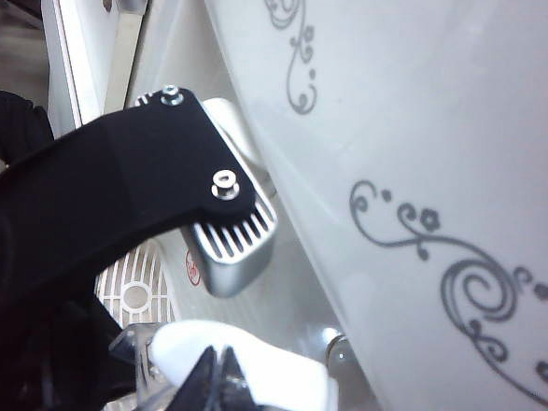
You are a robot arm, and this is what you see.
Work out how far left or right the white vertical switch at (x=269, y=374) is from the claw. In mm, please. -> 12 millimeters right
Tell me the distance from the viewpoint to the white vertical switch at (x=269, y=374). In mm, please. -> approx. 100 millimeters
